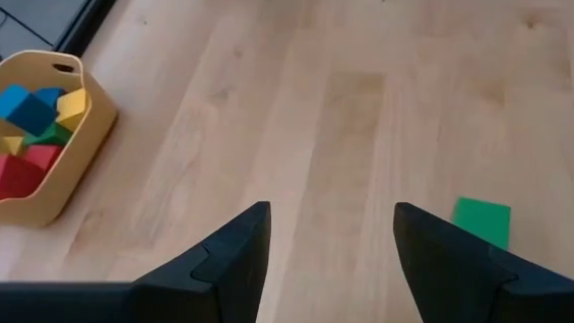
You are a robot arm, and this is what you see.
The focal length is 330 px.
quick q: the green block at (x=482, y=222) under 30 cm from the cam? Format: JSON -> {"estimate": true}
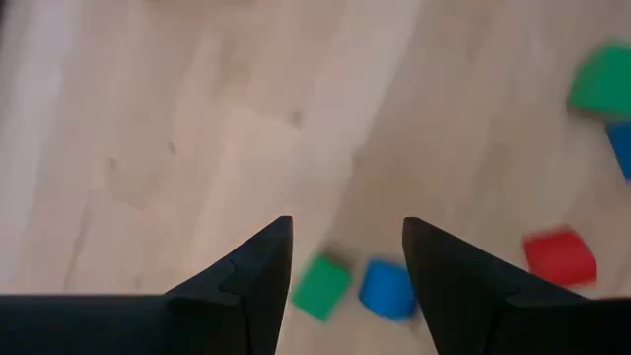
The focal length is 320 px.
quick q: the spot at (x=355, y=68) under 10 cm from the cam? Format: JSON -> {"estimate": false}
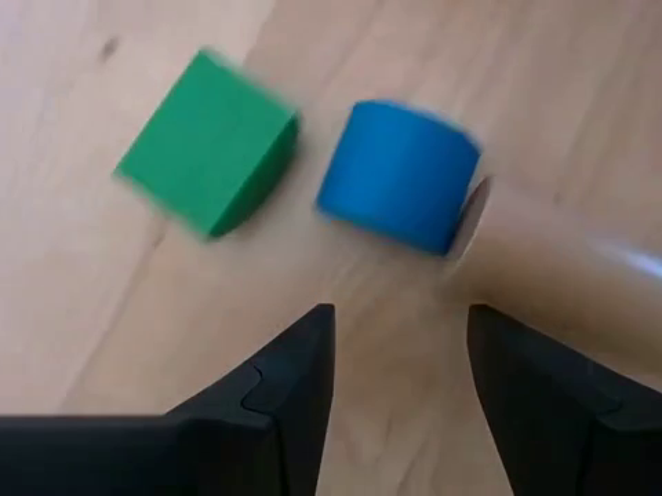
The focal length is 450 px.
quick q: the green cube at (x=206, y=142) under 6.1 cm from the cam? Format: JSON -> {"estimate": false}
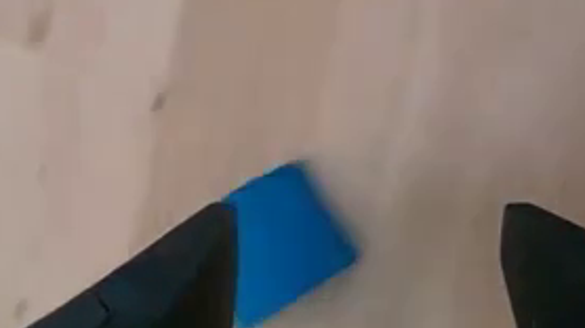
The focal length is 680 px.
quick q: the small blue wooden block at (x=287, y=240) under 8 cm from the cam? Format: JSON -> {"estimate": false}
